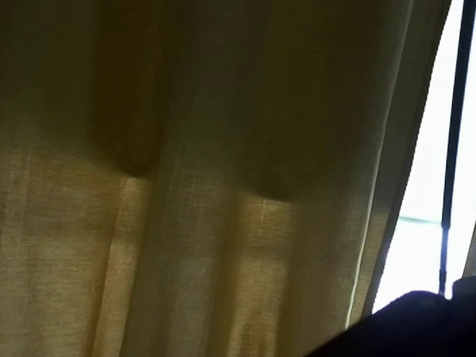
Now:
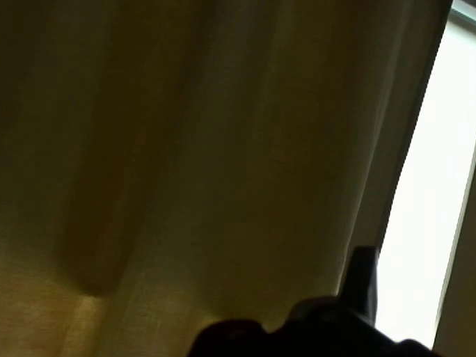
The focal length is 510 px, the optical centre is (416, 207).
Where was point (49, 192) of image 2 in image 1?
[71, 73]
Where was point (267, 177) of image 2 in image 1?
[295, 48]
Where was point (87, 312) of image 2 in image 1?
[132, 193]
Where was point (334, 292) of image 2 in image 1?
[373, 171]
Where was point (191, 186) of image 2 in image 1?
[215, 61]
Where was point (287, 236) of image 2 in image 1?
[321, 113]
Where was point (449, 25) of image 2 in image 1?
out of view
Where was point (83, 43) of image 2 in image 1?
out of view
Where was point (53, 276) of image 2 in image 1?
[92, 161]
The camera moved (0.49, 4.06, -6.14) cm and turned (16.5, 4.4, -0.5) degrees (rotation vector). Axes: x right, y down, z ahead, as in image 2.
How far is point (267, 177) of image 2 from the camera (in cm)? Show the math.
Same point in image 1: (295, 48)
Lens distortion: small
Without the rotation = (295, 48) rotated by (-16.5, -4.4, 0.5) degrees = (260, 197)
Parallax in y = 197 − 177 = 20 px
Pixels from centre = 197 − 207 = -10 px
Depth = (focal length × move down − pixels from centre × move ahead) ÷ parallax = (510 × 4.06 − (-10) × (-6.14)) ÷ 20 = (2070.6 − 61.4) ÷ 20 = 2009.2 ÷ 20 = 100.5 cm
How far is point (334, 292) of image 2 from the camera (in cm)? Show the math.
Same point in image 1: (373, 171)
Lens distortion: small
Without the rotation = (373, 171) rotated by (-16.5, -4.4, 0.5) degrees = (331, 320)
Parallax in y = 320 − 292 = 28 px
Pixels from centre = 320 − 207 = 113 px
Depth = (focal length × move down − pixels from centre × move ahead) ÷ parallax = (510 × 4.06 − 113 × (-6.14)) ÷ 28 = (2070.6 − (-693.82)) ÷ 28 = 2764.42 ÷ 28 = 98.7 cm
